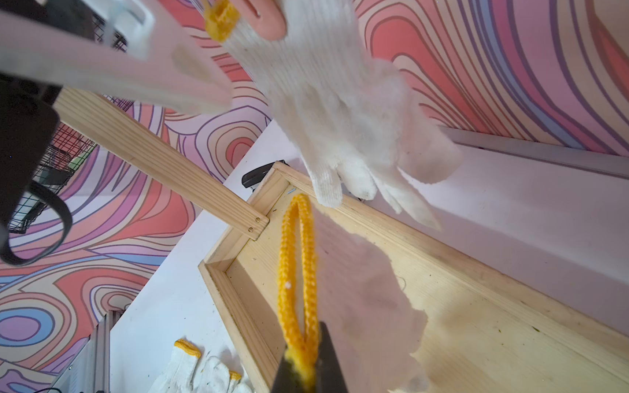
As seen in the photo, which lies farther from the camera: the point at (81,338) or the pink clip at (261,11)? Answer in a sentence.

Looking at the point at (81,338) and the pink clip at (261,11), the one further back is the point at (81,338).

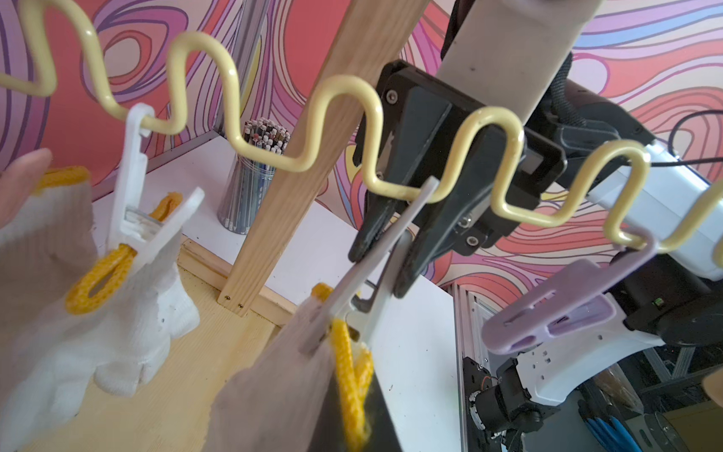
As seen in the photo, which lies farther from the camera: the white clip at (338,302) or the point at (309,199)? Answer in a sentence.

Looking at the white clip at (338,302) and the point at (309,199), the one further back is the point at (309,199).

